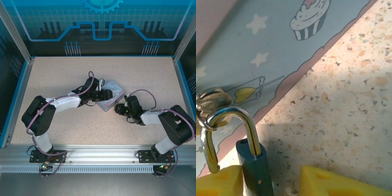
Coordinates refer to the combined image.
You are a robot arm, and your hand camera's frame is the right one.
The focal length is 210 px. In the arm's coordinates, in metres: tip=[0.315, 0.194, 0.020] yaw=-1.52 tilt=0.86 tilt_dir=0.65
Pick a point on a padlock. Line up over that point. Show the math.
Padlock: at (256, 171)
Going straight down, the gripper lands at: (271, 176)
Error right in the picture ≈ 0.000 m
Error up in the picture ≈ 0.003 m
Picture right, in the arm's axes = (cos(yaw), sin(yaw)) = (cos(-1.52), sin(-1.52)) = (0.051, -0.999)
Picture up, in the arm's axes = (-sin(yaw), cos(yaw)) = (0.999, 0.051)
Move = error right × picture right + error up × picture up = 0.000 × (0.051, -0.999) + 0.003 × (0.999, 0.051) = (0.003, 0.000) m
New position = tip + move = (0.315, 0.194) + (0.003, 0.000) = (0.318, 0.194) m
Distance to move = √(0.003² + 0.000²) = 0.003 m
Lined up to begin with (within 0.02 m)? 0.003 < 0.02, so yes
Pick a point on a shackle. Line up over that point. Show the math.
Shackle: at (236, 113)
Going straight down, the gripper lands at: (271, 176)
Error right in the picture ≈ 0.004 m
Error up in the picture ≈ 0.024 m
Picture right, in the arm's axes = (cos(yaw), sin(yaw)) = (cos(-1.52), sin(-1.52)) = (0.051, -0.999)
Picture up, in the arm's axes = (-sin(yaw), cos(yaw)) = (0.999, 0.051)
Move = error right × picture right + error up × picture up = 0.004 × (0.051, -0.999) + 0.024 × (0.999, 0.051) = (0.024, -0.003) m
New position = tip + move = (0.315, 0.194) + (0.024, -0.003) = (0.339, 0.191) m
Distance to move = √(0.024² + (-0.003)²) = 0.024 m
Lined up to begin with (within 0.02 m)? 0.024 ≥ 0.02, so no
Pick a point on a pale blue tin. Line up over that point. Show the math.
Pale blue tin: at (273, 36)
Going straight down, the gripper lands at: (271, 176)
Error right in the picture ≈ 0.019 m
Error up in the picture ≈ 0.049 m
Picture right, in the arm's axes = (cos(yaw), sin(yaw)) = (cos(-1.52), sin(-1.52)) = (0.051, -0.999)
Picture up, in the arm's axes = (-sin(yaw), cos(yaw)) = (0.999, 0.051)
Move = error right × picture right + error up × picture up = 0.019 × (0.051, -0.999) + 0.049 × (0.999, 0.051) = (0.050, -0.016) m
New position = tip + move = (0.315, 0.194) + (0.050, -0.016) = (0.365, 0.178) m
Distance to move = √(0.050² + (-0.016)²) = 0.052 m
Lined up to begin with (within 0.02 m)? 0.052 ≥ 0.02, so no
